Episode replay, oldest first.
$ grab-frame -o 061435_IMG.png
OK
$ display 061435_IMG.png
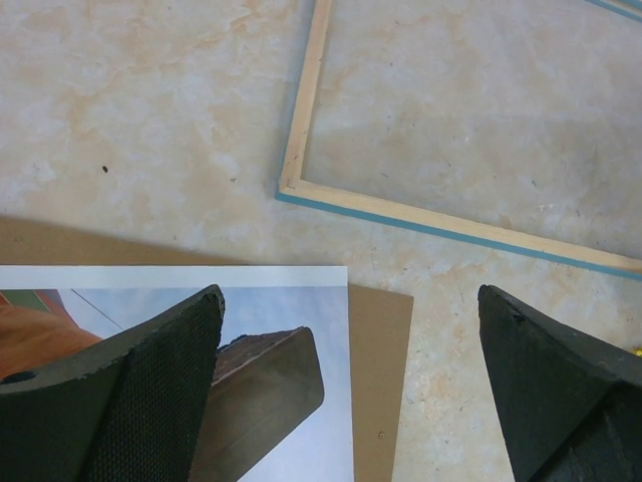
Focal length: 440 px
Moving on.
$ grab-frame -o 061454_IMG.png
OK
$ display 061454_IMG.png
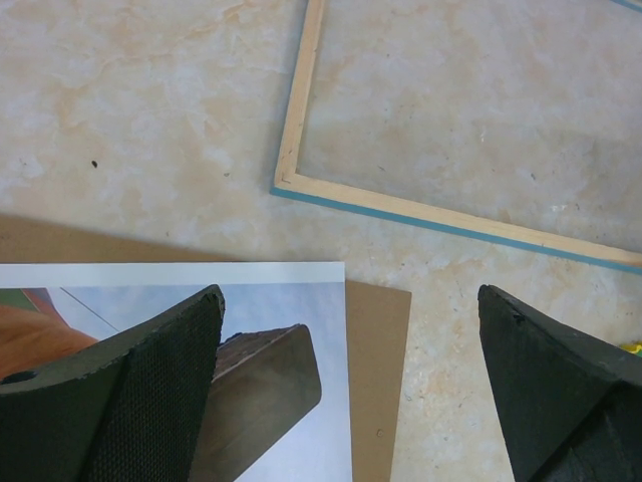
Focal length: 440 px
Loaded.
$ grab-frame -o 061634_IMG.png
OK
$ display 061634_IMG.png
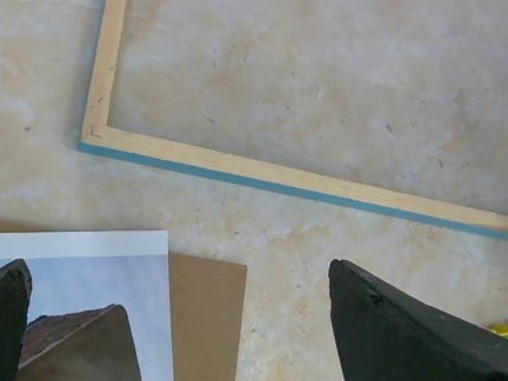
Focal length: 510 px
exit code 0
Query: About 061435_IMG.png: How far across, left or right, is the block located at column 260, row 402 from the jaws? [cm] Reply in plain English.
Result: I need to move sideways to line up with the block located at column 260, row 402, and the move is 7 cm to the left.
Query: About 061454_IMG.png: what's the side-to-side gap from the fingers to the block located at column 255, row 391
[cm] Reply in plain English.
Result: The TCP must translate sideways to align with the block located at column 255, row 391, by 7 cm to the left.
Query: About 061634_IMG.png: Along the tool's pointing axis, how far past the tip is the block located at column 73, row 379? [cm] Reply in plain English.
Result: Projected onto the approach axis, the distance from the fingertips to the block located at column 73, row 379 comes to 4 cm.
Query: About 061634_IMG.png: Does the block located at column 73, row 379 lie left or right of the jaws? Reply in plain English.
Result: Compared with the jaws, the block located at column 73, row 379 is off to the left.
